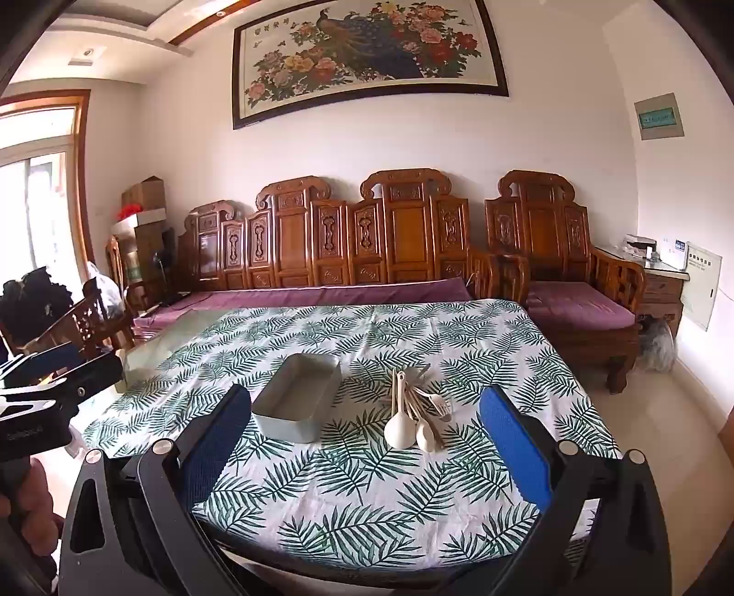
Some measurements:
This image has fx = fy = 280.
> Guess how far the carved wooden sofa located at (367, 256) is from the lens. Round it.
about 1.6 m
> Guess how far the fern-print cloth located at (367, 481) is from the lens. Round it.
about 0.4 m
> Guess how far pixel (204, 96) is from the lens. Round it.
about 1.5 m
